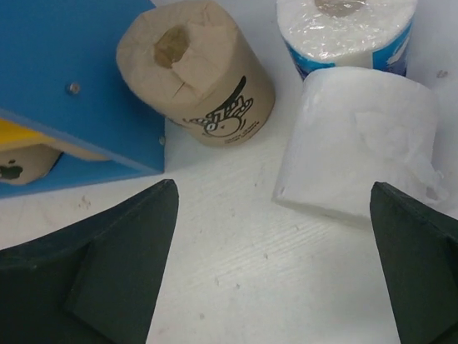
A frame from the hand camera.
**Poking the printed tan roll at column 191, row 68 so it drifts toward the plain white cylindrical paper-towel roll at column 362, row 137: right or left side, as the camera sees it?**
Left

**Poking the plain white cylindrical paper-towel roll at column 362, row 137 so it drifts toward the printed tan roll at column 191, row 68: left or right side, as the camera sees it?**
Right

